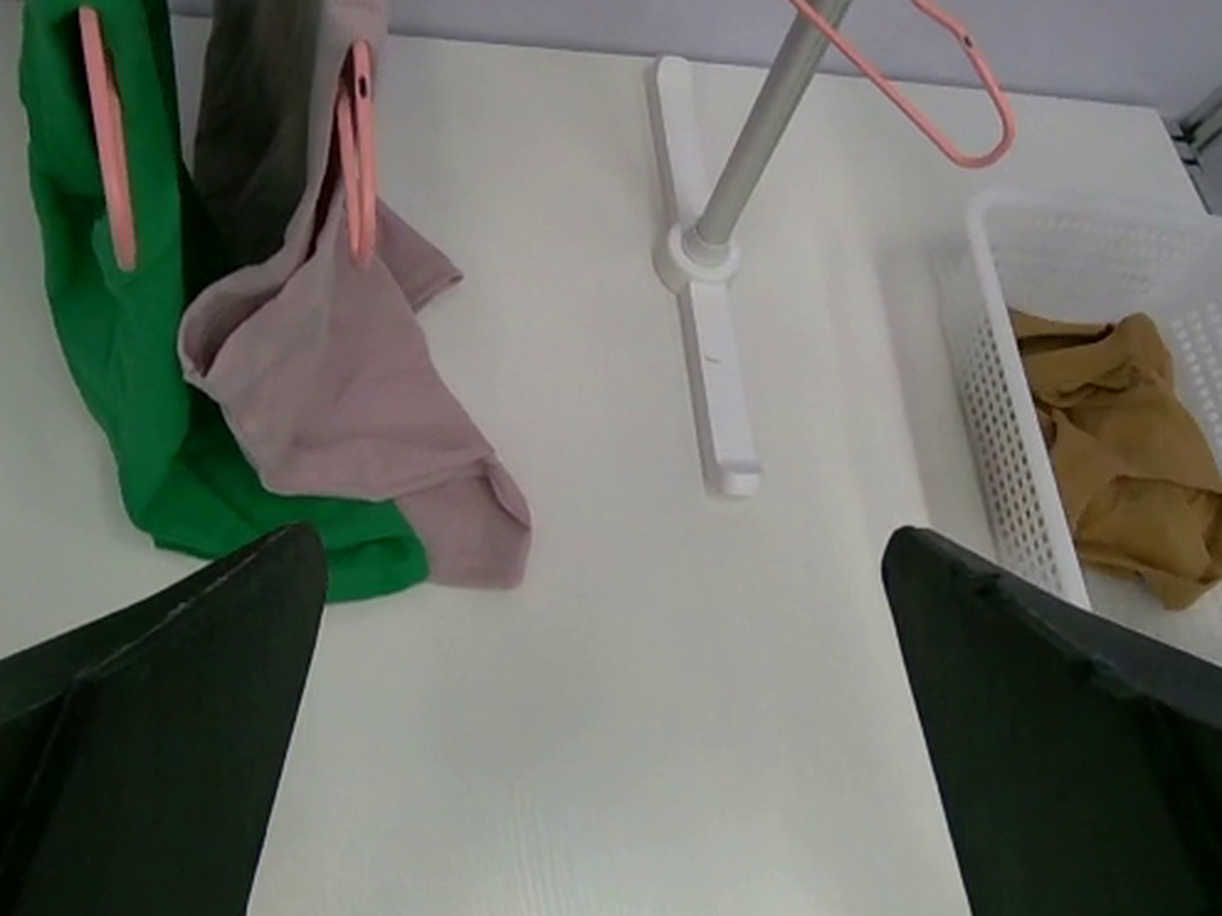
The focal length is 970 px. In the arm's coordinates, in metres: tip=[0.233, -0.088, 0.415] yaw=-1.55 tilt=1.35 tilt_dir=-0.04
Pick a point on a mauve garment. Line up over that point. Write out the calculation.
Mauve garment: at (307, 349)
Going straight down, the gripper lands at: (416, 800)
Offset right in the image ≈ -0.078 m
Offset up in the image ≈ 0.179 m
Image right, in the arm's axes = (cos(yaw), sin(yaw)) = (cos(-1.55), sin(-1.55)) = (0.021, -1.000)
Image up, in the arm's axes = (-sin(yaw), cos(yaw)) = (1.000, 0.021)
Move = offset right * image right + offset up * image up = -0.078 * (0.021, -1.000) + 0.179 * (1.000, 0.021) = (0.177, 0.082) m
Goal = tip + move = (0.233, -0.088) + (0.177, 0.082) = (0.410, -0.006) m
Distance to move = sqrt(0.177^2 + 0.082^2) = 0.195 m
Lined up before moving (within 0.02 m)? 0.195 >= 0.02, so no
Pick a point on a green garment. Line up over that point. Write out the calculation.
Green garment: at (191, 487)
Going straight down, the gripper lands at: (416, 800)
Offset right in the image ≈ -0.135 m
Offset up in the image ≈ 0.145 m
Image right, in the arm's axes = (cos(yaw), sin(yaw)) = (cos(-1.55), sin(-1.55)) = (0.021, -1.000)
Image up, in the arm's axes = (-sin(yaw), cos(yaw)) = (1.000, 0.021)
Move = offset right * image right + offset up * image up = -0.135 * (0.021, -1.000) + 0.145 * (1.000, 0.021) = (0.142, 0.138) m
Goal = tip + move = (0.233, -0.088) + (0.142, 0.138) = (0.375, 0.050) m
Distance to move = sqrt(0.142^2 + 0.138^2) = 0.198 m
Lined up before moving (within 0.02 m)? 0.198 >= 0.02, so no
